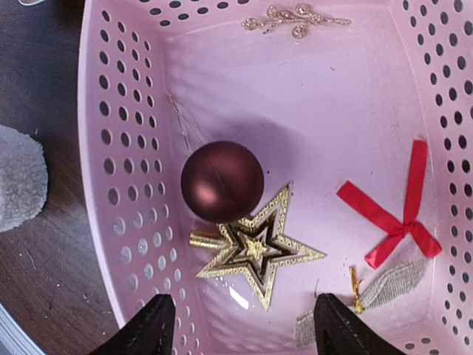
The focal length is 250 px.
the ball at column 222, row 177 distance from fingertips ... 6.7 cm.
the gold star at column 242, row 251 distance from lens ... 16.7 cm.
